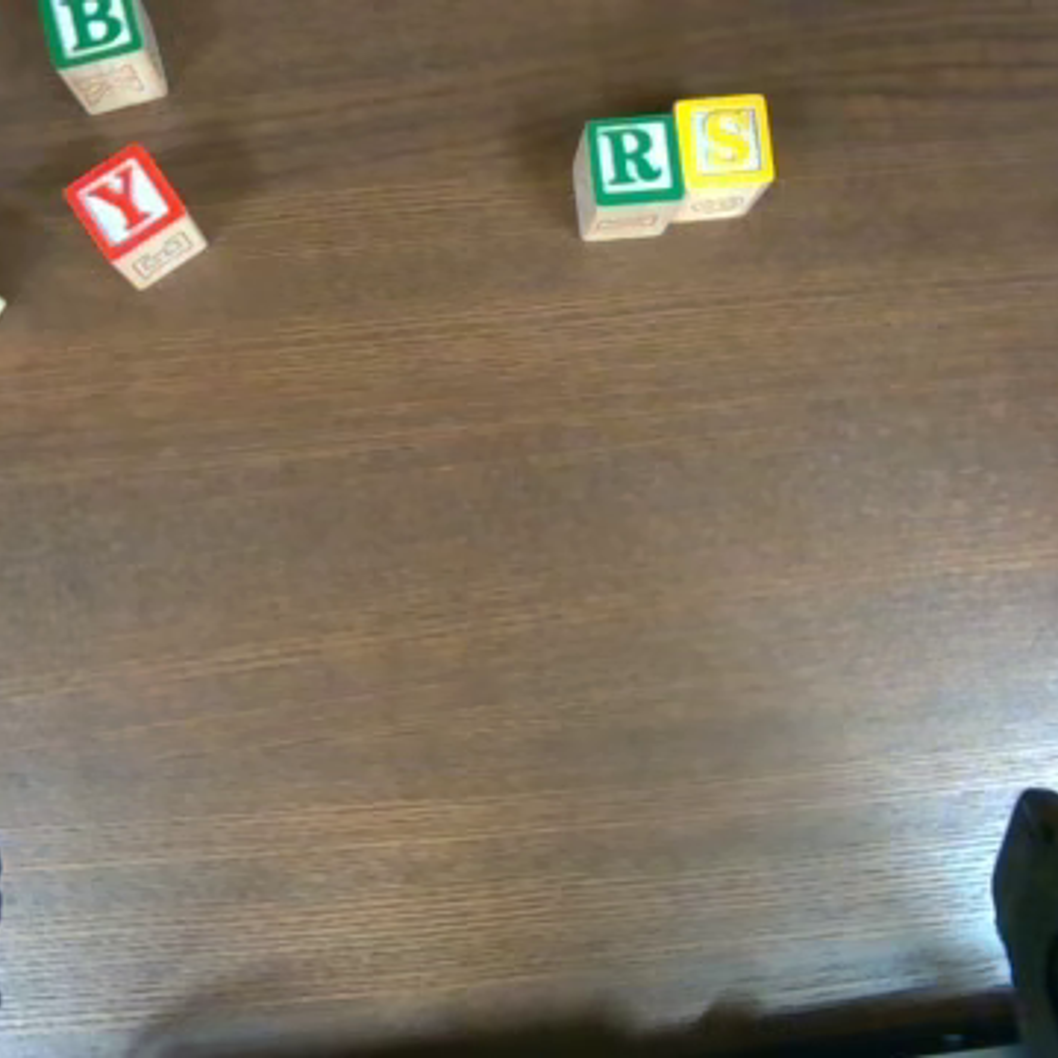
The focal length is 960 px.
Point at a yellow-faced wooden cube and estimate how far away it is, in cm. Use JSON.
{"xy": [724, 136], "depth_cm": 31.3}
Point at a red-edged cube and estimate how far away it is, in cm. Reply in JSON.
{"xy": [124, 201], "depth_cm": 30.7}
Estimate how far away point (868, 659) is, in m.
0.335
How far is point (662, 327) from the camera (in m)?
0.341
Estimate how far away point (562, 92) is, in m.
0.346
